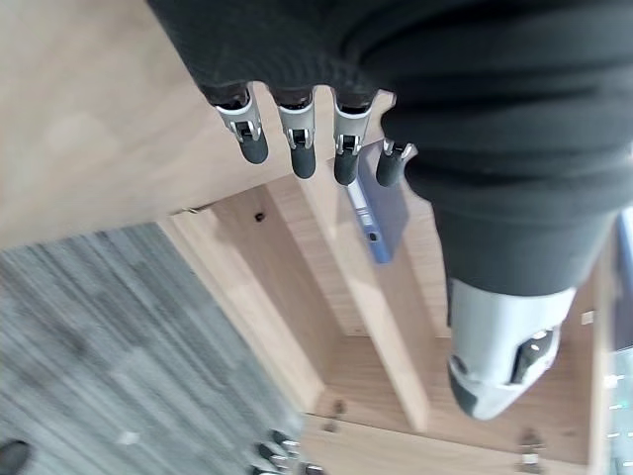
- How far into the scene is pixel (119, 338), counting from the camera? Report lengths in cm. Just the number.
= 66.4
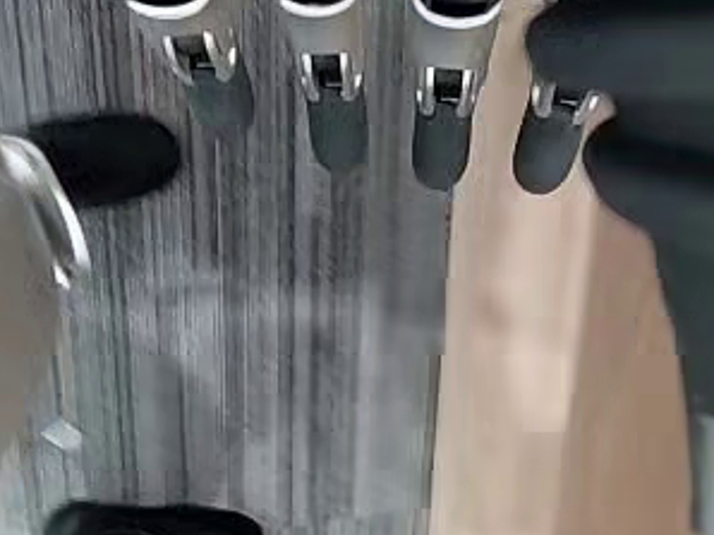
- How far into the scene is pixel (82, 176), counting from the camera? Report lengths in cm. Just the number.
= 57.5
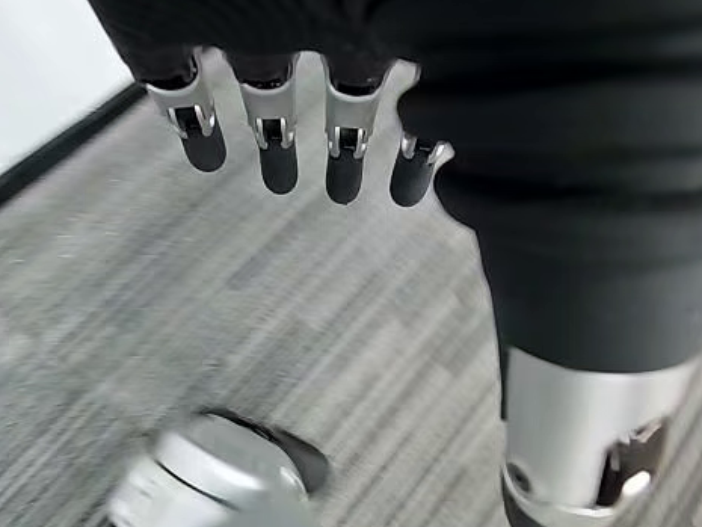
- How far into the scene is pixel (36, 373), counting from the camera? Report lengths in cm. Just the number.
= 50.7
